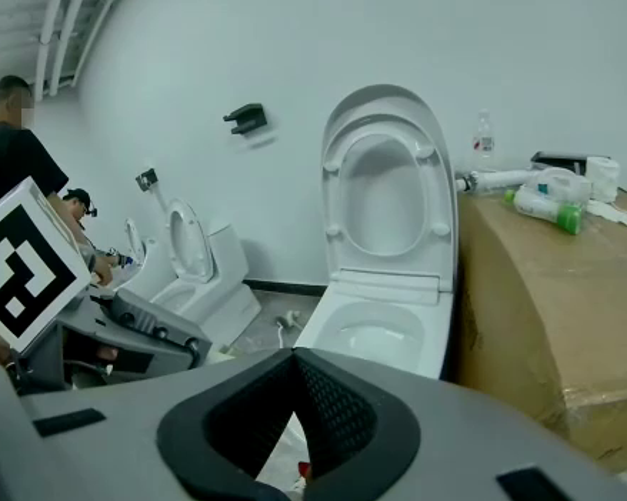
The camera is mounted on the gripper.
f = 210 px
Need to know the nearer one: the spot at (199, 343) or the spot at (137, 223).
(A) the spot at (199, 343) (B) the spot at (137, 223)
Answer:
(A) the spot at (199, 343)
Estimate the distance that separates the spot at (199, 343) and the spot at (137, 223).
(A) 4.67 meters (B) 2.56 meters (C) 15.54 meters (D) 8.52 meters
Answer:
(B) 2.56 meters
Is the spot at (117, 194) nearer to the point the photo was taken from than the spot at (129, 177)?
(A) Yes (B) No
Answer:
(B) No
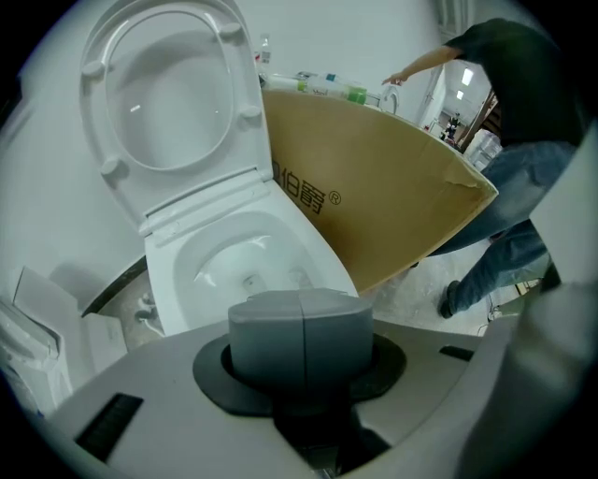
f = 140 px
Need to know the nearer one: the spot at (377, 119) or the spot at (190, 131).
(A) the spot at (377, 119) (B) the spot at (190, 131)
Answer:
(A) the spot at (377, 119)
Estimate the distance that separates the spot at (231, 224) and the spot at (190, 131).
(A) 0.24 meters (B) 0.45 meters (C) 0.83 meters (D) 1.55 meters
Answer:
(A) 0.24 meters
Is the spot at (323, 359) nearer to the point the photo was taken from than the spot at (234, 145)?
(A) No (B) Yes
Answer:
(B) Yes
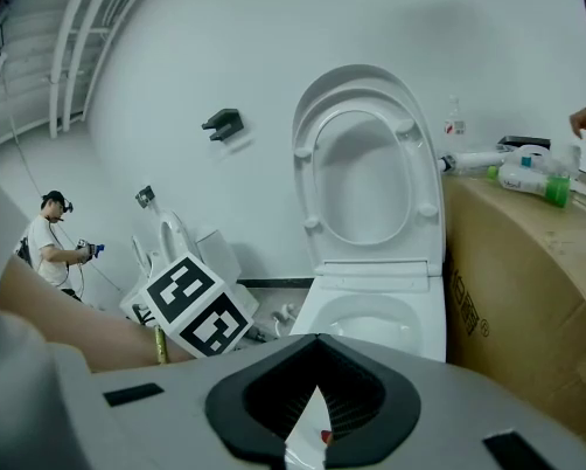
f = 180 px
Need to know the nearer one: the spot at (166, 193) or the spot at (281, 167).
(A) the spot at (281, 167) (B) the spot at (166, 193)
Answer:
(A) the spot at (281, 167)
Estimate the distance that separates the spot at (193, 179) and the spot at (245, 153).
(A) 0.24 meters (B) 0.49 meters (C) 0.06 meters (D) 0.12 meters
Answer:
(B) 0.49 meters
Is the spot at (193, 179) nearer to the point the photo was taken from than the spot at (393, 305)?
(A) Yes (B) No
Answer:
(B) No
